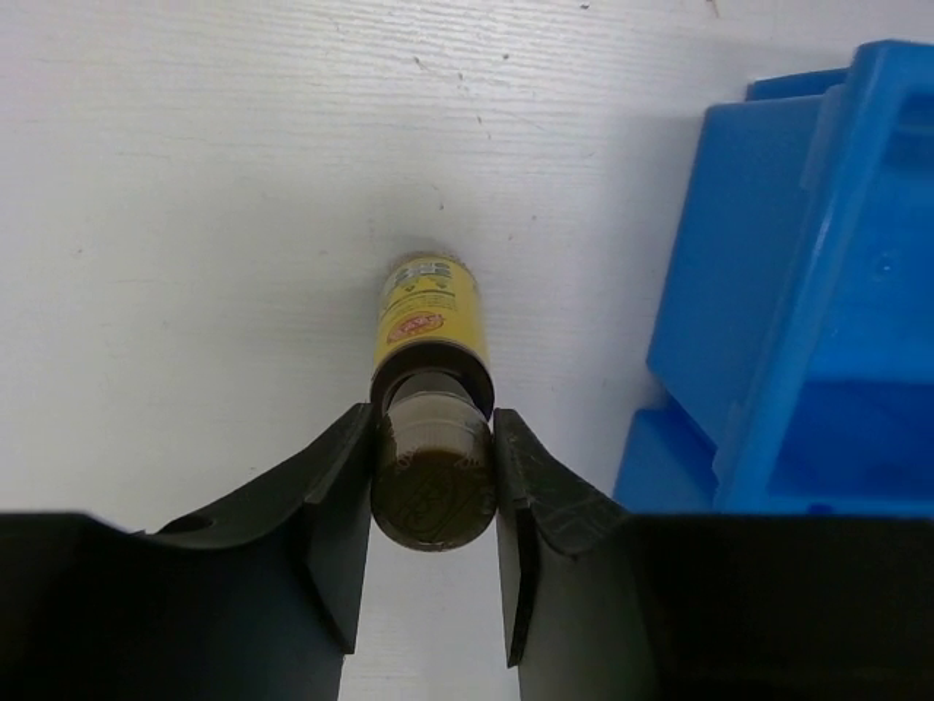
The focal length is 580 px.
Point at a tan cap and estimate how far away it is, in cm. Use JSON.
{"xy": [432, 482], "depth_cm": 12.6}
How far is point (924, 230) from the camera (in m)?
0.281
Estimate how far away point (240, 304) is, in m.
0.271
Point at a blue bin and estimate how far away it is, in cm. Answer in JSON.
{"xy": [793, 349], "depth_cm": 17.9}
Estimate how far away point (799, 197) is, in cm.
18.2
